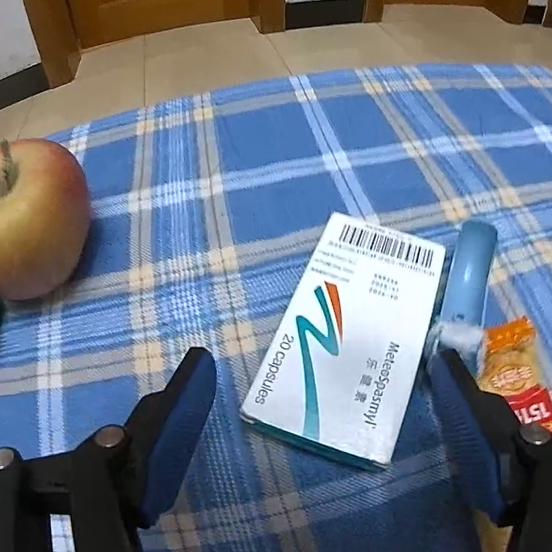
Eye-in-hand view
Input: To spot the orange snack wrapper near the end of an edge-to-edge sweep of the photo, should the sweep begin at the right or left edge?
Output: left
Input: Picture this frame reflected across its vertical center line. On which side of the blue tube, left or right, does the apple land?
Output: right
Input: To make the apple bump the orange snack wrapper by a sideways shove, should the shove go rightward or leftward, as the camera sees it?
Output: rightward
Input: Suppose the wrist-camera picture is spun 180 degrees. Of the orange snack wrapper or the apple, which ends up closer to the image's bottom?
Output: the apple
